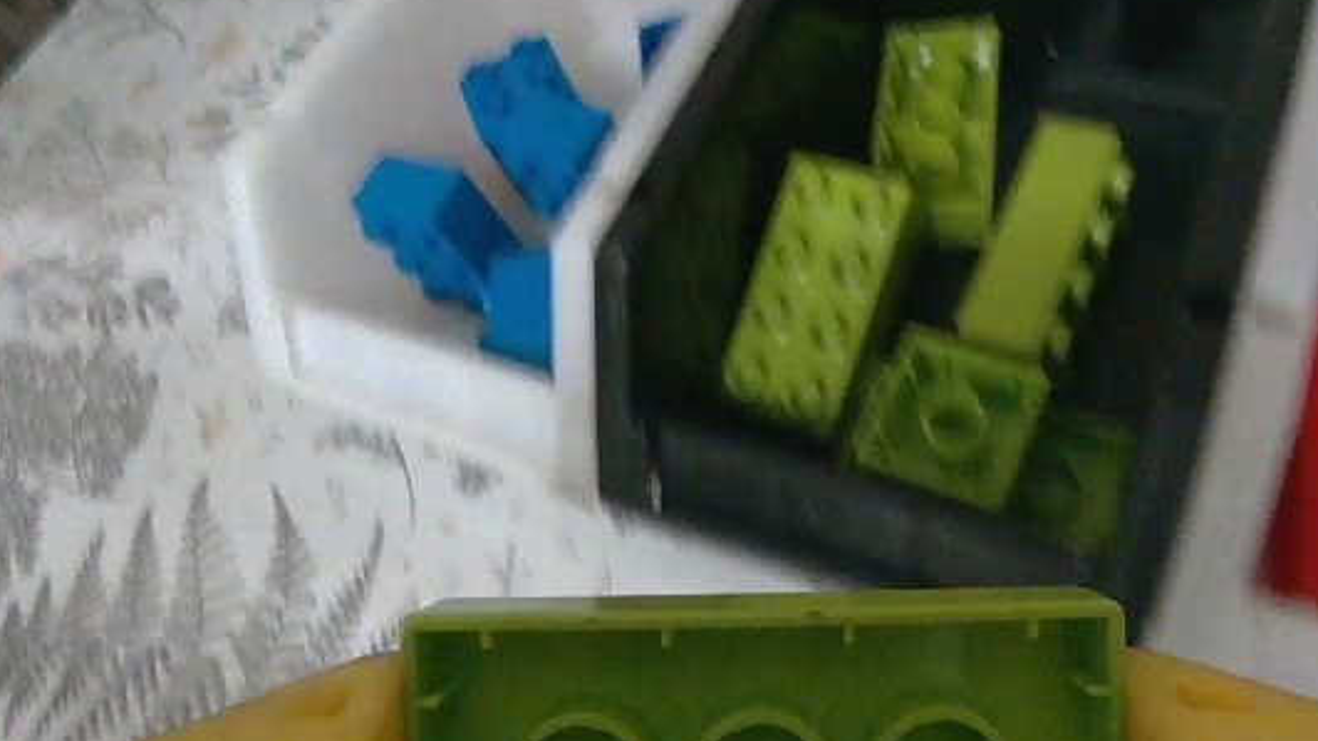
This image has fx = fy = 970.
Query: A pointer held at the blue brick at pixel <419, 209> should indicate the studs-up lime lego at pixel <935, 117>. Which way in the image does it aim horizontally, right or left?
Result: right
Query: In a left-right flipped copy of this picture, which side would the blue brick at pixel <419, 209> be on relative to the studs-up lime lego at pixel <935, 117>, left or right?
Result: right
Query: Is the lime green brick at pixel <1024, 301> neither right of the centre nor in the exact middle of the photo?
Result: no
